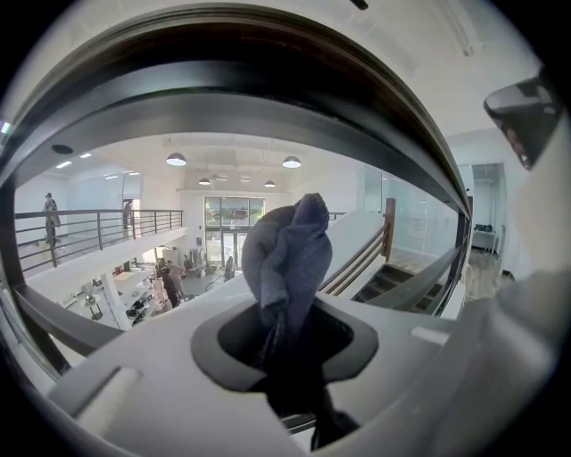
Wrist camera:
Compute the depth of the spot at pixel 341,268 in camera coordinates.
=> It's 152.2 cm away.
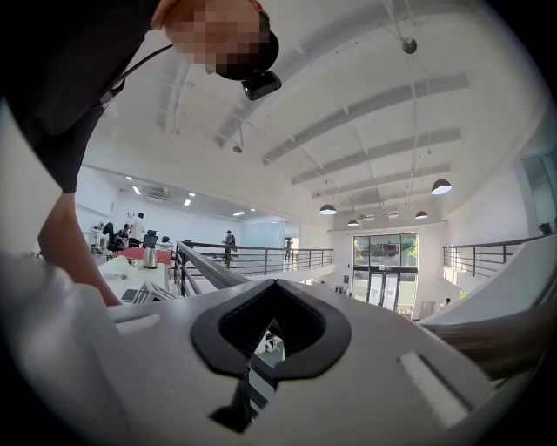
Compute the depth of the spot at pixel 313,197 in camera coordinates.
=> It's 461.8 cm away.
